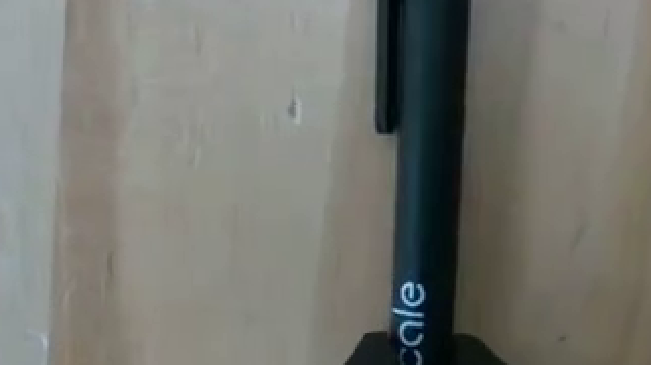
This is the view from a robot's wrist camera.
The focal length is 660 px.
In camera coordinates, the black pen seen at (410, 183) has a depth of 9.5 centimeters.
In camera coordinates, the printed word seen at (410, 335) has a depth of 9.5 centimeters.
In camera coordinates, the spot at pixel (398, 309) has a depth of 9.6 centimeters.
